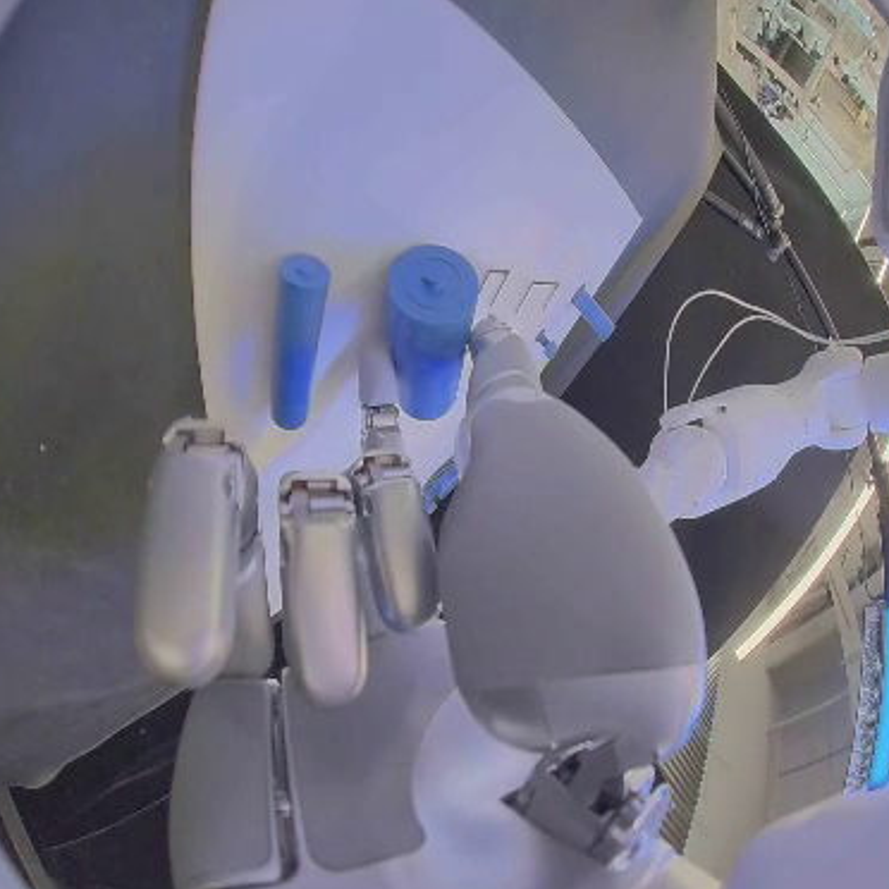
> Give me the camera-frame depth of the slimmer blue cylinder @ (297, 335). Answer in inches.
3.2 in
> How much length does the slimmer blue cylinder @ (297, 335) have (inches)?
1.9 in
